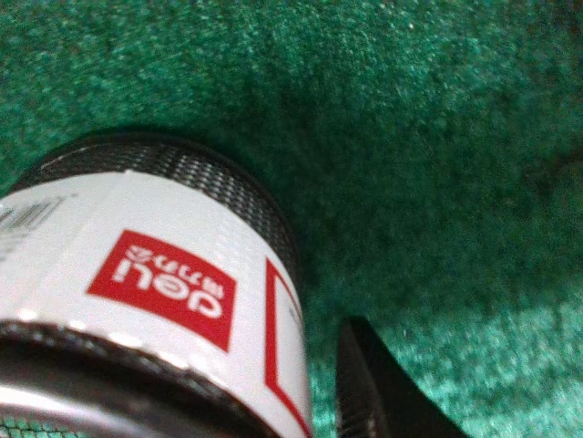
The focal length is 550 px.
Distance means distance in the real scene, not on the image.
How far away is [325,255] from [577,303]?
0.262ft

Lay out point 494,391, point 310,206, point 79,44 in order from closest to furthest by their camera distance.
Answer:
point 79,44 → point 310,206 → point 494,391

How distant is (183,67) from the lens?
0.138m

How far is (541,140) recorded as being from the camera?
0.148m

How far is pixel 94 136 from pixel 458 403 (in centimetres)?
14.2

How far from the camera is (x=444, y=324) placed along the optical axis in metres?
0.175

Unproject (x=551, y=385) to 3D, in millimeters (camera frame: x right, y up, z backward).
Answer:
(86, -56, -185)

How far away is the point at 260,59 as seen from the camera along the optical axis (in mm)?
138

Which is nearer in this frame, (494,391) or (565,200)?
(565,200)

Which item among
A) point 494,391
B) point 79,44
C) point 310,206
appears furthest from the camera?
point 494,391

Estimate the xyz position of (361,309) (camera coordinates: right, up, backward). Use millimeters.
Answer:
(22, -29, -172)

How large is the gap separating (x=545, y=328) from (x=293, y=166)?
0.314ft

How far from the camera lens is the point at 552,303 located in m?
0.171

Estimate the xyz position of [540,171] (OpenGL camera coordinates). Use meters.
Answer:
(0.068, 0.012, -0.152)

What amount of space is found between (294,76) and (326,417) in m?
0.115

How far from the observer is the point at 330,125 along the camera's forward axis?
14.6cm

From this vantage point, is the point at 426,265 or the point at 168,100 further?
the point at 426,265

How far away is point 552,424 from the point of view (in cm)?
19.2

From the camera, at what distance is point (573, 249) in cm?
16.3

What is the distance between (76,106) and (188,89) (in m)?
0.029

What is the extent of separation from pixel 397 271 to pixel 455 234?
0.066ft

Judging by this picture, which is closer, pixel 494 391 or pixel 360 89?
pixel 360 89

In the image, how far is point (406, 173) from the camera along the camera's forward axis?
5.98 inches
